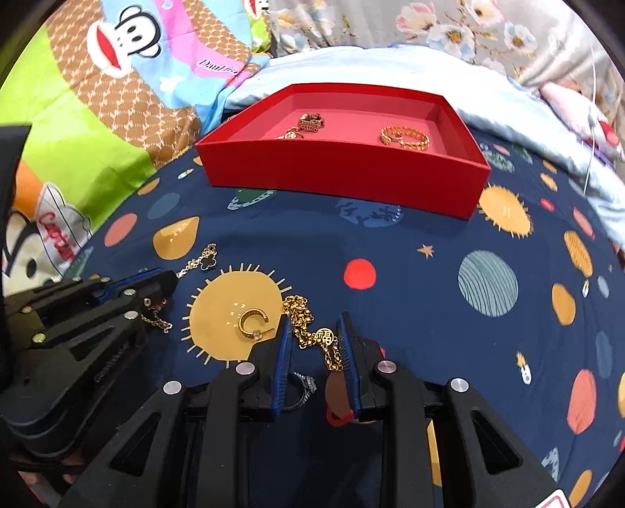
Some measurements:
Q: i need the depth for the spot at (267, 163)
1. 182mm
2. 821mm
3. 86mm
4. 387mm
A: 1. 182mm
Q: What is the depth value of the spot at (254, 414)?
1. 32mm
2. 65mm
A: 2. 65mm
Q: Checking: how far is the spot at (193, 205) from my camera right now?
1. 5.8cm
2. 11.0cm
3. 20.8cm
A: 3. 20.8cm
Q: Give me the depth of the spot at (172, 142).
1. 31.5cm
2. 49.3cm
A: 1. 31.5cm
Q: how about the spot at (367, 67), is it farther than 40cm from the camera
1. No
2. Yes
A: 2. Yes
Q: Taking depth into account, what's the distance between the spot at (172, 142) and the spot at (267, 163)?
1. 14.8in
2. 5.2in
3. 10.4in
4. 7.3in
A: 3. 10.4in
